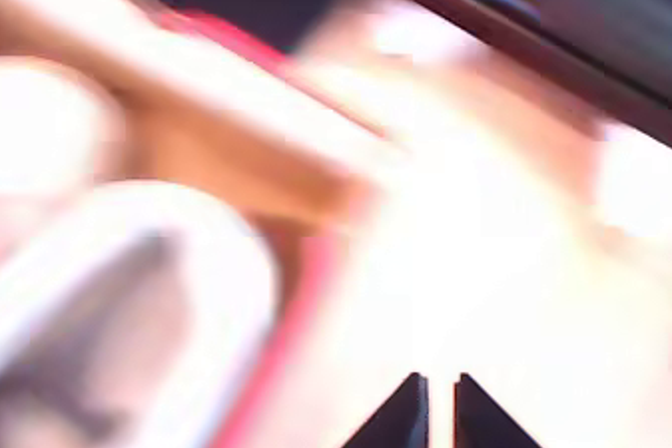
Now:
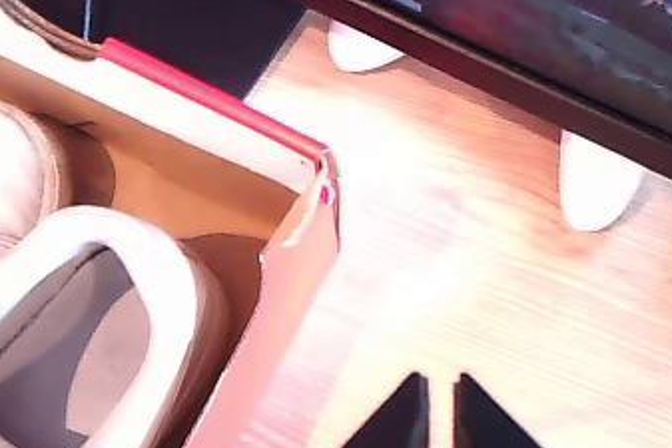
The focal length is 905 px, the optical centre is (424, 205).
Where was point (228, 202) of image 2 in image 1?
[268, 180]
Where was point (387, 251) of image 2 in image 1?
[424, 240]
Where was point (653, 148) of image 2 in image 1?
out of view
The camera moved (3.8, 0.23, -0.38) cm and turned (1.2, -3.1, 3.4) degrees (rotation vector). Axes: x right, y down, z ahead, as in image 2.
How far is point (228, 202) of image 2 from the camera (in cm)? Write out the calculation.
Match in image 1: (268, 180)
Lens distortion: small
Corrected for the turn = (268, 180) rotated by (-1.2, 3.1, -3.4) degrees = (317, 207)
Parallax in x = 317 - 228 = 89 px
Pixels from centre = 317 - 424 = -107 px
Depth = (focal length * move right - pixels from centre * move ahead) / parallax = (905 * 3.8 - (-107) * (-0.38)) / 89 = (3439 - 40.66) / 89 = 3398.34 / 89 = 38.2 cm
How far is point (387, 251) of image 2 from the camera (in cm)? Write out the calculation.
Match in image 1: (424, 240)
Lens distortion: small
Corrected for the turn = (424, 240) rotated by (-1.2, 3.1, -3.4) degrees = (476, 258)
Parallax in x = 476 - 387 = 89 px
Pixels from centre = 476 - 424 = 52 px
Depth = (focal length * move right - pixels from centre * move ahead) / parallax = (905 * 3.8 - 52 * (-0.38)) / 89 = (3439 - (-19.76)) / 89 = 3458.76 / 89 = 38.9 cm
